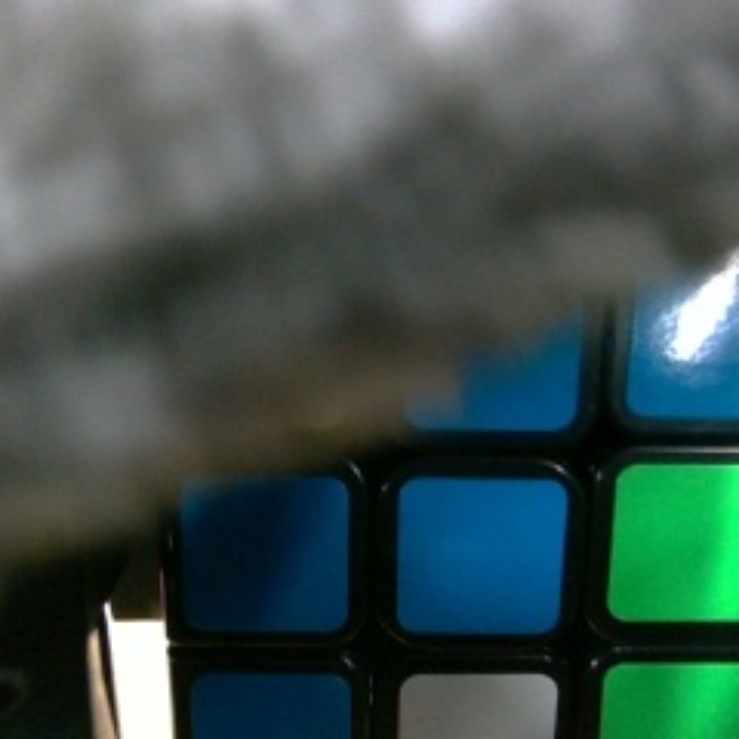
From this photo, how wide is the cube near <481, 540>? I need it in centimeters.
1.7 cm.

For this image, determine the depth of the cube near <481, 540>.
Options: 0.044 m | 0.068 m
0.068 m

